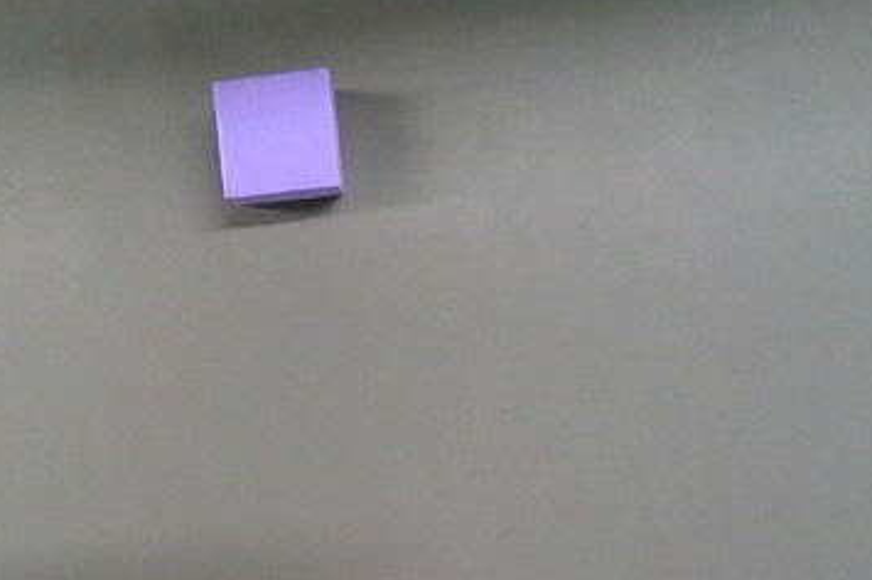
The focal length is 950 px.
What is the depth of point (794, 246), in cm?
53.7
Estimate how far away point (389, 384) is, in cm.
56.9
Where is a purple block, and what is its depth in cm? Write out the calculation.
Position in the image: (281, 153)
Endpoints: (271, 74), (286, 201)
Apparent size = √((286 - 271)² + (201 - 74)²) = 128 px
True size ≈ 6.5 cm
Distance from the camera = focal length · true size / apparent size = 950 · 6.5 / 128 = 48.2 cm
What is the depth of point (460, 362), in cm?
56.3
